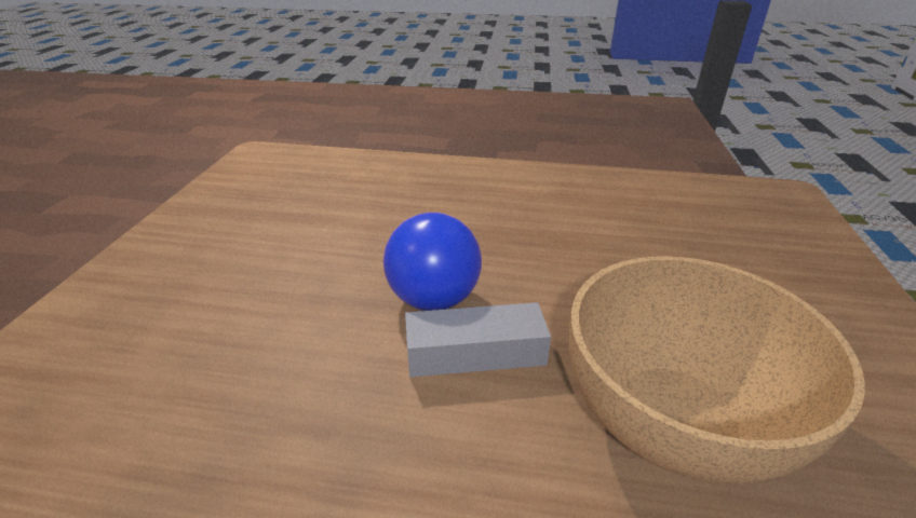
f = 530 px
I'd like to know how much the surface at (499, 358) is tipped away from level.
90 deg.
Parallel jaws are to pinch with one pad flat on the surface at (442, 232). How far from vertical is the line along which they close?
23 deg.
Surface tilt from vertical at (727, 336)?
33 deg.
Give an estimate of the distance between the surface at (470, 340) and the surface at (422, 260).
4.9 cm.
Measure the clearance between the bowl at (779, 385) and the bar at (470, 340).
1.5 cm.
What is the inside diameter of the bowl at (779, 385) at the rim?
10.6 cm.
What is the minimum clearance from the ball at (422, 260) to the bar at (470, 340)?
0.6 cm.
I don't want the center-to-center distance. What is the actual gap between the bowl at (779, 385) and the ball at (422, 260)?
6.3 cm.
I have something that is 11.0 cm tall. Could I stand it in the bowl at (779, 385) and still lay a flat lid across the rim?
No.
